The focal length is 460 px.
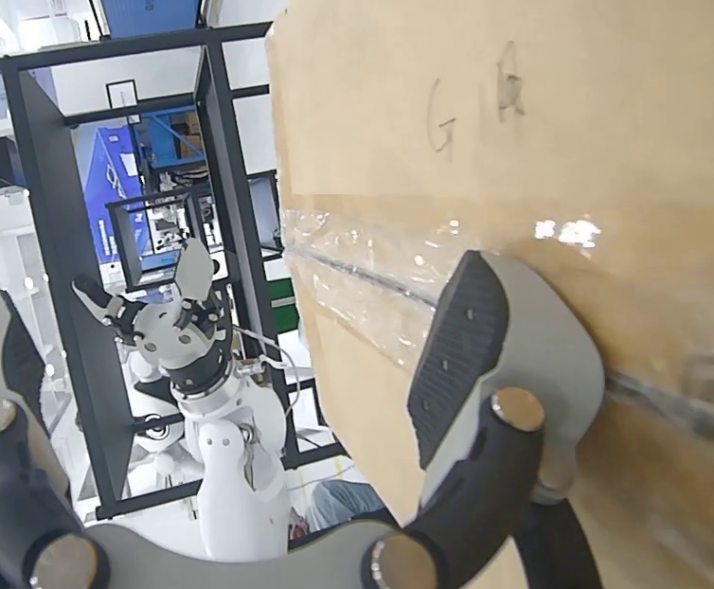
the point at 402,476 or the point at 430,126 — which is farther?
the point at 402,476

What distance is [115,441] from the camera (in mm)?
779

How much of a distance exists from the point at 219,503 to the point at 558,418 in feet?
1.514

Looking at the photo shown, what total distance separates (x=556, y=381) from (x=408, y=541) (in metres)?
0.040

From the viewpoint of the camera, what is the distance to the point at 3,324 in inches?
3.48

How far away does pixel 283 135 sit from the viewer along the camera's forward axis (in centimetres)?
23.7

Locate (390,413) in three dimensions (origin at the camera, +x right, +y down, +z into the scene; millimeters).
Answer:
(11, 49, 194)

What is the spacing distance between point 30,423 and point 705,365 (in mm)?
109

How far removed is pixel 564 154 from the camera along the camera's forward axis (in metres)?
0.089

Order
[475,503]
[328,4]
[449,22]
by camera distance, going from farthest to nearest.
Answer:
[328,4] → [449,22] → [475,503]

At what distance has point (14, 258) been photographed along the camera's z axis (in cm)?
432.9

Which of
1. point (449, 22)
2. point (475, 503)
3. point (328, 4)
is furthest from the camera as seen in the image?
point (328, 4)

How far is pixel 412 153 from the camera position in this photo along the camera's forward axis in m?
0.129

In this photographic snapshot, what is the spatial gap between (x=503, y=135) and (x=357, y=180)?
73mm

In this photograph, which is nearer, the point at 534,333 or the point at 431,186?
the point at 534,333

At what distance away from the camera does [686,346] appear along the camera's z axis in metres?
0.079

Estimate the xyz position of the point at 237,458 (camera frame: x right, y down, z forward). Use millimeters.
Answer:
(-123, 170, 465)

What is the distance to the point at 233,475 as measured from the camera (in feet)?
1.527

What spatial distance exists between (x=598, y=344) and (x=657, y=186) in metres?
0.030

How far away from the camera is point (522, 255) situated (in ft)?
0.343

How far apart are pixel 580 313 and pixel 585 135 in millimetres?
32

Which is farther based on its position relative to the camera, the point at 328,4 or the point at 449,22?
the point at 328,4

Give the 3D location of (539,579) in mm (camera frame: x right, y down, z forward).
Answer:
(28, 45, 82)
